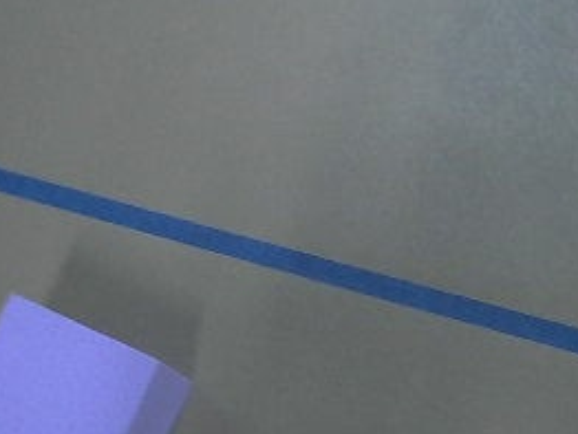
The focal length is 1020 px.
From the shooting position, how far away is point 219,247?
0.431 m

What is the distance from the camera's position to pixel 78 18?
18.36 inches

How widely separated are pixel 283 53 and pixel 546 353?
17.2cm

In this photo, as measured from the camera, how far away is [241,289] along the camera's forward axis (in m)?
0.425

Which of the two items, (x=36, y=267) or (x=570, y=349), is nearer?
(x=570, y=349)

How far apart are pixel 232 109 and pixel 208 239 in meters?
0.059

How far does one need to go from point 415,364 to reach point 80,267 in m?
0.146

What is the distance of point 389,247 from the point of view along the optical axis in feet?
1.391

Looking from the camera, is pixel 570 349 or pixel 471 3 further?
pixel 471 3

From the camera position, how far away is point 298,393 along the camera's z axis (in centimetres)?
41.0

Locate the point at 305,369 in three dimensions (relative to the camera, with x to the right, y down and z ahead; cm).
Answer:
(0.7, 6.2, 41.3)

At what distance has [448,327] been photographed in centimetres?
41.2

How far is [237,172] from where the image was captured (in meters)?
0.439

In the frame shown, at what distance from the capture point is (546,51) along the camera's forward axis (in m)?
0.441

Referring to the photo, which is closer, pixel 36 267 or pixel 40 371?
pixel 40 371

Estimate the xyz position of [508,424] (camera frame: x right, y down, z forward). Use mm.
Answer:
(88, 83, 399)

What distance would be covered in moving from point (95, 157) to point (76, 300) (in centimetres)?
6.4

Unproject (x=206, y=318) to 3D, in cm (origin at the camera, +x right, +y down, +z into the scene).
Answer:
(-3.4, 4.2, 42.3)

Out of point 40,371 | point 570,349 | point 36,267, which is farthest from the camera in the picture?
point 36,267

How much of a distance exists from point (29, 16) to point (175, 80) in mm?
75

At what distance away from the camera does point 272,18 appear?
458 millimetres

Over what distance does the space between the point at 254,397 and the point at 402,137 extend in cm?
12.7

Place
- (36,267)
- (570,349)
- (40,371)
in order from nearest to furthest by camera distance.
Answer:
(40,371) < (570,349) < (36,267)
